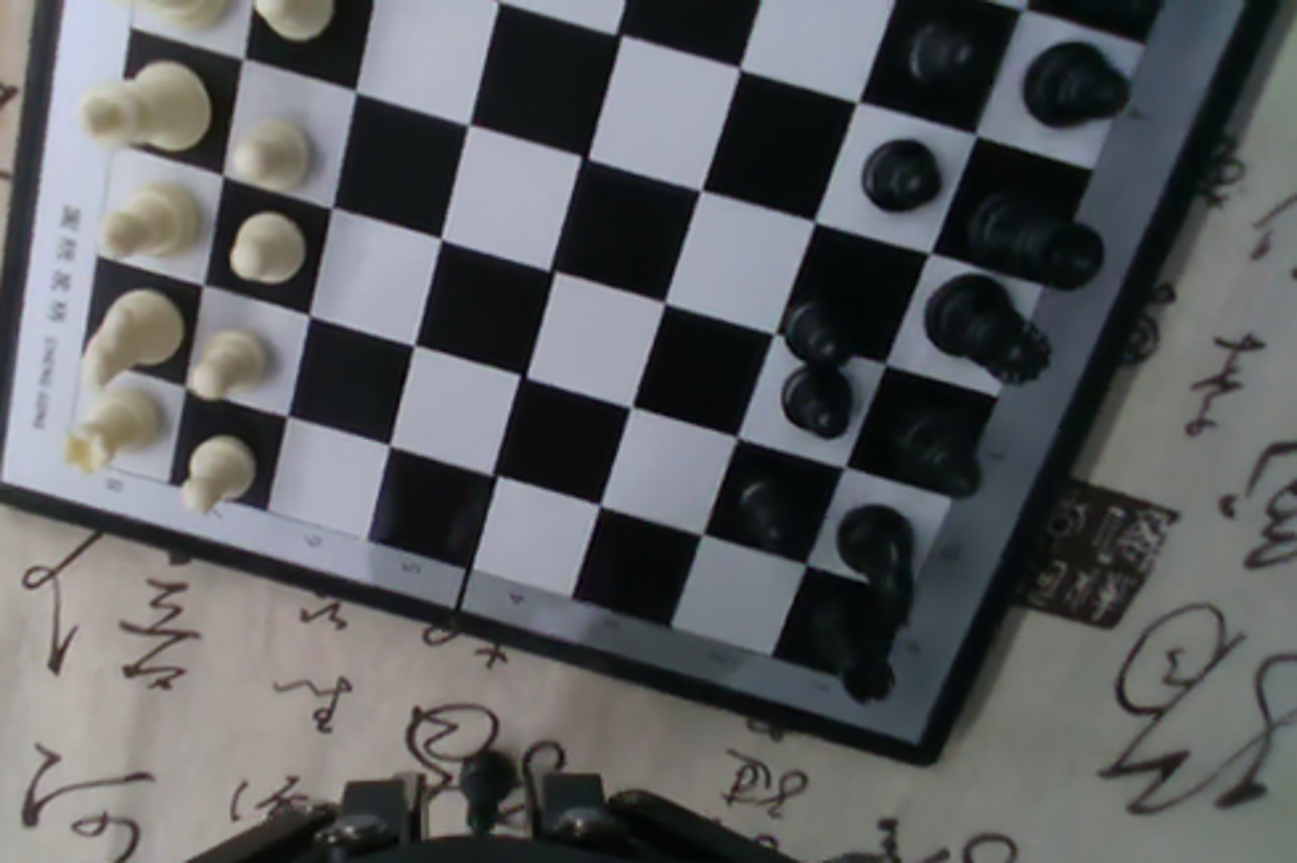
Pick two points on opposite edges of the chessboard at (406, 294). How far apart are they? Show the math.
Physical span ≈ 22.1 cm
Opposite edges: (9, 244), (1104, 384)
Span in pixels = sqrt((1104 - 9)^2 + (384 - 244)^2) = 1104 px
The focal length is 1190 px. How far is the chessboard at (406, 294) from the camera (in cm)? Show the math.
Distance = focal length * physical span / span in pixels = 1190 * 22.1 / 1104 = 23.8 cm
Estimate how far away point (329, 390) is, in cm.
24.9
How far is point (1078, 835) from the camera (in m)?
0.280
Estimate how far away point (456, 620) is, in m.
0.264
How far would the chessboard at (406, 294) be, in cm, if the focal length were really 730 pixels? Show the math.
Distance = focal length * physical span / span in pixels = 730 * 22.1 / 1104 = 14.6 cm
